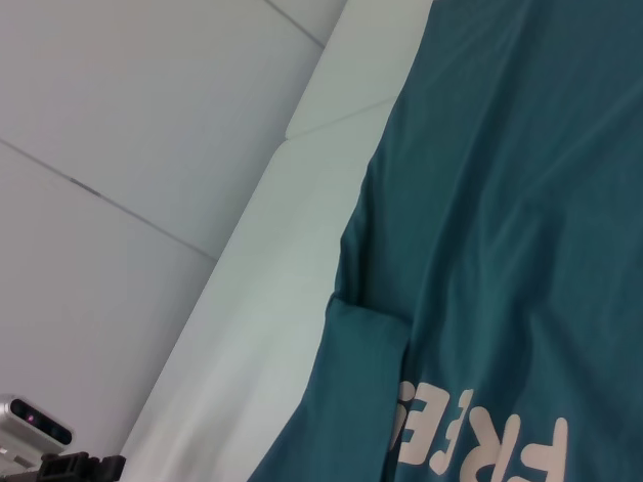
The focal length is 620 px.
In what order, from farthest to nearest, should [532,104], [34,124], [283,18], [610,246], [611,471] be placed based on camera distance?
[283,18]
[34,124]
[532,104]
[610,246]
[611,471]

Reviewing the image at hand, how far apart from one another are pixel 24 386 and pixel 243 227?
0.361 meters

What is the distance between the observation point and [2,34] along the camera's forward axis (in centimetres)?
83.8

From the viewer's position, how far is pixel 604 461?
11.70 inches

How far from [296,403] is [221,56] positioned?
0.623m

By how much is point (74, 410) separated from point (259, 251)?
1.145 feet

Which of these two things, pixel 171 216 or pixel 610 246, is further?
pixel 171 216

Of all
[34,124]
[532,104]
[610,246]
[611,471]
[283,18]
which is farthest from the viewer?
[283,18]

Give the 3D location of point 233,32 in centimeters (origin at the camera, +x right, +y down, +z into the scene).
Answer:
(-13.8, -32.9, 98.5)

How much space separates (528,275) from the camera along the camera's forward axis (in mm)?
388

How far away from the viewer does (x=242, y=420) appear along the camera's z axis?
61.6 centimetres

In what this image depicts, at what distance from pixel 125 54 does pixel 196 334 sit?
41.8cm

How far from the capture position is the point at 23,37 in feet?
2.786

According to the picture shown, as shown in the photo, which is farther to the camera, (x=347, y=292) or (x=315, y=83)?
(x=315, y=83)

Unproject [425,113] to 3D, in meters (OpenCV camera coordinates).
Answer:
(0.103, -0.127, 0.616)

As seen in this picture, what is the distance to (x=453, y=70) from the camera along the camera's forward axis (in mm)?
614

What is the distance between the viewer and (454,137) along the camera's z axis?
54.8 centimetres

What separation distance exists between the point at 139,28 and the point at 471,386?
763mm

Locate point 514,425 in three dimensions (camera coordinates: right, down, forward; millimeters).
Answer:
(108, 103, 348)

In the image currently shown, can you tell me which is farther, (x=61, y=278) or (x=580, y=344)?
(x=61, y=278)

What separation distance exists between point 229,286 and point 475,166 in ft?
1.414

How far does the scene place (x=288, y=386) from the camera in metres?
0.574

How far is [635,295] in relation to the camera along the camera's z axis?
32.7 centimetres
